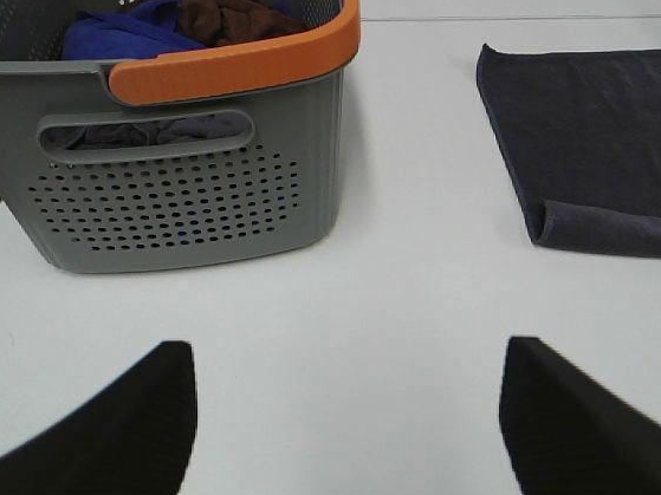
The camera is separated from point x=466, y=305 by 43.6 centimetres.
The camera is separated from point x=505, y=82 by 61.5 centimetres.
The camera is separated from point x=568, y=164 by 53.1 centimetres.
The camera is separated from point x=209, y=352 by 41.4 centimetres.
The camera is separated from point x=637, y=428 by 8.3 centimetres.
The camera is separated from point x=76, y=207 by 38.9 centimetres.
